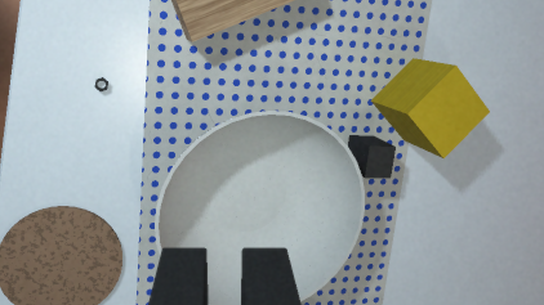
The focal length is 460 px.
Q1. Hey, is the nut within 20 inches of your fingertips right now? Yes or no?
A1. yes

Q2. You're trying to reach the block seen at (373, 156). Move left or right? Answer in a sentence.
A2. The side of the gripper that the block seen at (373, 156) is on is the right.

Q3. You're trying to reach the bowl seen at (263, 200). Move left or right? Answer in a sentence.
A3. Relative to my fingers, the bowl is on my right.

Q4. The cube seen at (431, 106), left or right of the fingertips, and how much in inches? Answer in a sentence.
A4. The lateral offset of the cube seen at (431, 106) from the gripper fingertips is 6.6 inches to the right.

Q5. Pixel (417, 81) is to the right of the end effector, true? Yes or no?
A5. yes

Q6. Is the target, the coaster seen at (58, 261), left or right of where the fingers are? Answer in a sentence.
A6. From the hand's current position, the coaster is to the left.

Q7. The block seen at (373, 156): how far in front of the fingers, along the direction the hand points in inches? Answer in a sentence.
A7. Moving straight along its axis, the tool tip reaches the level of the block seen at (373, 156) after 10.1 inches.

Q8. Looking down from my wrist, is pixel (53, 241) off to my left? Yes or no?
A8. yes

